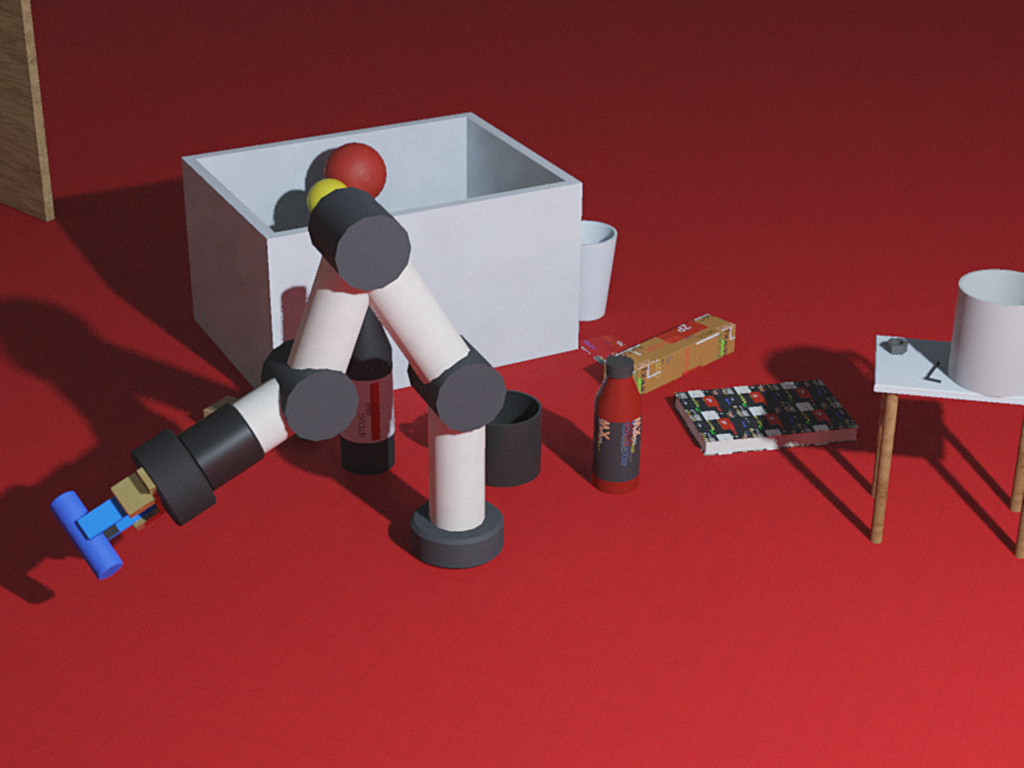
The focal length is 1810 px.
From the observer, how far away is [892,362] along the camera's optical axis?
1.82 m

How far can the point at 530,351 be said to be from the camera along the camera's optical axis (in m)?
2.24

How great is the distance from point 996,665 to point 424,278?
2.652 feet

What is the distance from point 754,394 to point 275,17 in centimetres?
185.6

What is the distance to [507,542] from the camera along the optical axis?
1.86 meters

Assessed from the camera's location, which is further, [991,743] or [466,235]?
[466,235]

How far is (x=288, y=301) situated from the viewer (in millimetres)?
2053

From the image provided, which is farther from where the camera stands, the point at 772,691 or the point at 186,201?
the point at 186,201

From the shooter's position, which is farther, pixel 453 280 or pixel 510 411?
pixel 453 280

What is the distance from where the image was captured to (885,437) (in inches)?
71.20

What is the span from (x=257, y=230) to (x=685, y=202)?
893 millimetres

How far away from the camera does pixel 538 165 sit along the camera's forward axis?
2.24 m

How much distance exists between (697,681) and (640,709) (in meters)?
0.07

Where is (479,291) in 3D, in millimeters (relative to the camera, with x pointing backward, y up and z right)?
(-2169, 111, -39)

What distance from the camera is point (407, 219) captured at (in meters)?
2.08

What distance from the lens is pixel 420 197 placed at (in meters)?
2.41

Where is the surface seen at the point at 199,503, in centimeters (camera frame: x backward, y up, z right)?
(-167.3, -11.0, -28.8)

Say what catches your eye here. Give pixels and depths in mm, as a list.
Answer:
- nut (896, 346): 1835 mm
